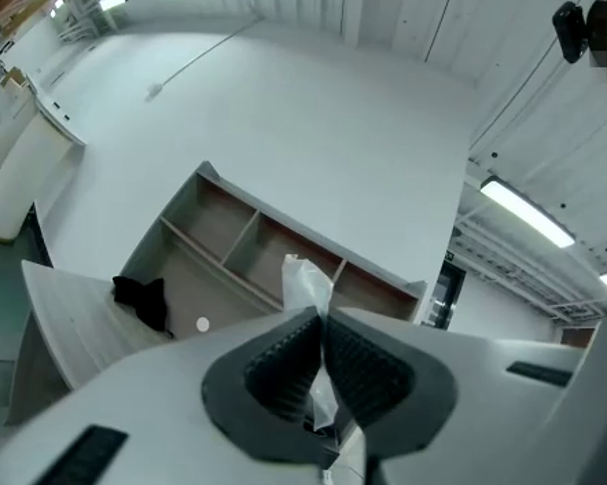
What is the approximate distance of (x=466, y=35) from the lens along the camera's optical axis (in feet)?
2.313

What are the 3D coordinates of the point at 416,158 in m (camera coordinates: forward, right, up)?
(0.838, 0.536, 0.382)

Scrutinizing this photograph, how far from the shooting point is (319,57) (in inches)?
42.33

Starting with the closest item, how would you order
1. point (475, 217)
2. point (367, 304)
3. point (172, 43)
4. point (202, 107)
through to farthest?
point (367, 304) < point (202, 107) < point (172, 43) < point (475, 217)

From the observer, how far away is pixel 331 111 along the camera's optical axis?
93.2cm

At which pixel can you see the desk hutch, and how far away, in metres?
(241, 245), 0.668 metres

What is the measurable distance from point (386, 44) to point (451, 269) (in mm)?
3518

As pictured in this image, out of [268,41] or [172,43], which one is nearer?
[268,41]

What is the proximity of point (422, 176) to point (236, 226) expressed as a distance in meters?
0.827

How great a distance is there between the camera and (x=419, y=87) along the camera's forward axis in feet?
3.180

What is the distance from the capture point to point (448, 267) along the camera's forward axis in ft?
10.482

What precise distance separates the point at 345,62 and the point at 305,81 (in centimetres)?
36.4

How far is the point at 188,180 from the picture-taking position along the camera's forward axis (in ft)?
2.328

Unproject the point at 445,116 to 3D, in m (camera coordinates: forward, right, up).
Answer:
(0.903, 0.832, 0.710)

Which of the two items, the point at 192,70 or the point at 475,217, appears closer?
the point at 192,70

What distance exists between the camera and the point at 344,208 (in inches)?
31.60

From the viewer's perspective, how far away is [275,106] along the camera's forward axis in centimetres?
96.5

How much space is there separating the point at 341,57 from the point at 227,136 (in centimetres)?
99.9

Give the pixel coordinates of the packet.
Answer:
(308,286)
